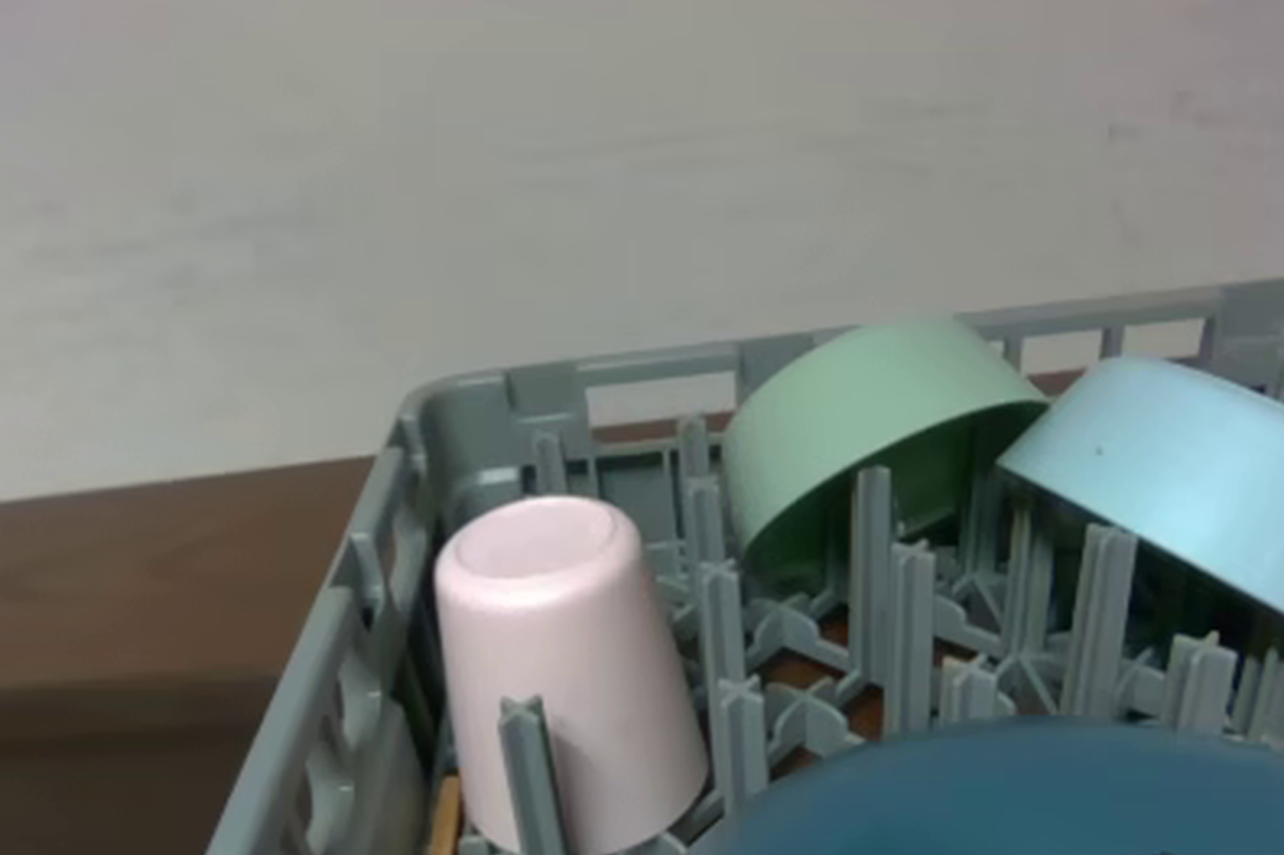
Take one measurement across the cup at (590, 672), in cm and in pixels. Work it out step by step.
Actual size ≈ 6.3 cm
Endpoints: (451, 700), (677, 655)
Size in pixels = sqrt((677 - 451)^2 + (700 - 655)^2) = 230 px
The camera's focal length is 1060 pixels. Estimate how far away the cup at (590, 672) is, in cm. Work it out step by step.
Distance = focal length * actual size / size in pixels = 1060 * 6.3 / 230 = 29.0 cm
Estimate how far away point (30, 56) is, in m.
0.521
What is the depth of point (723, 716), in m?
0.245
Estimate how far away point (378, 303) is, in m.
0.585
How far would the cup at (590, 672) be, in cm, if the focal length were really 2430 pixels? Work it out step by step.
Distance = focal length * actual size / size in pixels = 2430 * 6.3 / 230 = 66.6 cm
